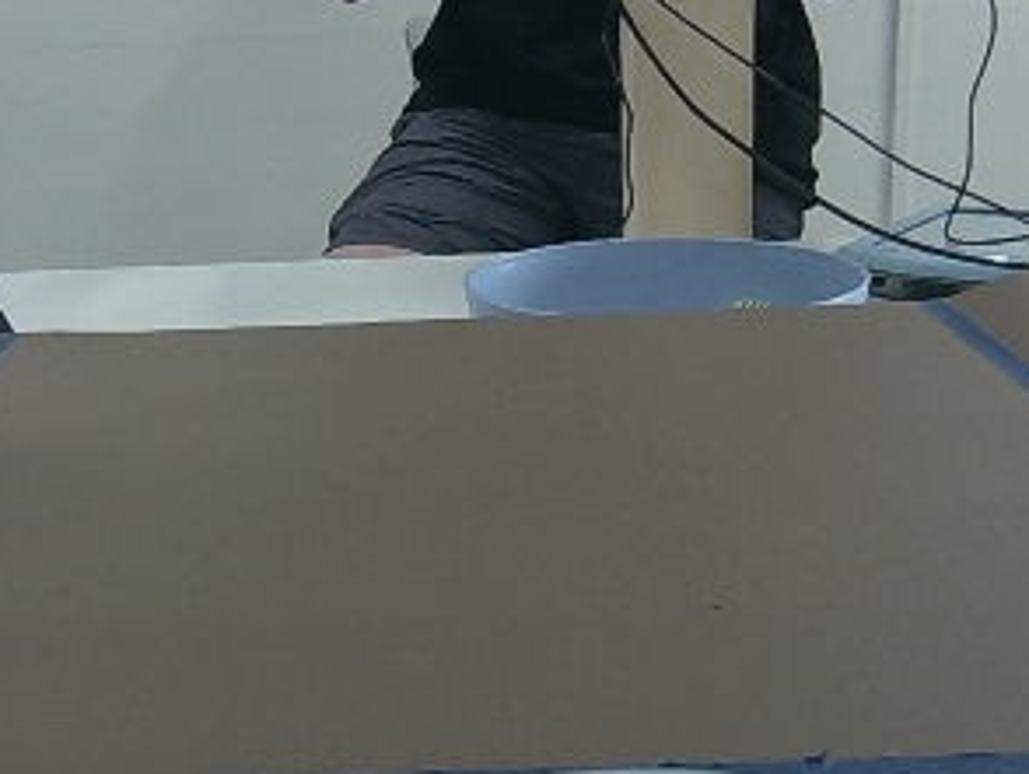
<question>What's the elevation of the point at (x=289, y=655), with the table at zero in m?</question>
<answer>Roughly 0.000 metres</answer>
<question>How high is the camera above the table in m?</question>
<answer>Roughly 0.163 metres</answer>
